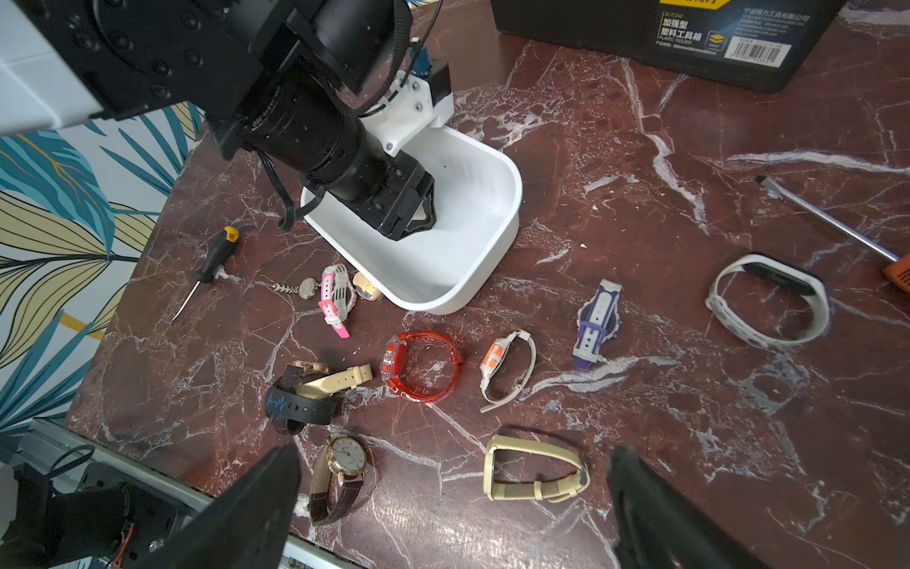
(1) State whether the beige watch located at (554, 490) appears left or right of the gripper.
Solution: Right.
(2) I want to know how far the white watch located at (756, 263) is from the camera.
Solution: Approximately 9.7 inches.
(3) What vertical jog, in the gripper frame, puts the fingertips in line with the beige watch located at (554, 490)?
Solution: 6.3 inches down.
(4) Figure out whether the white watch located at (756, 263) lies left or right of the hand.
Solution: Right.
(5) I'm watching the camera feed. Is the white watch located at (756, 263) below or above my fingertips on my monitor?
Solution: Above.
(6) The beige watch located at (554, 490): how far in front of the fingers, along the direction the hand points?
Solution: Approximately 3.6 inches.
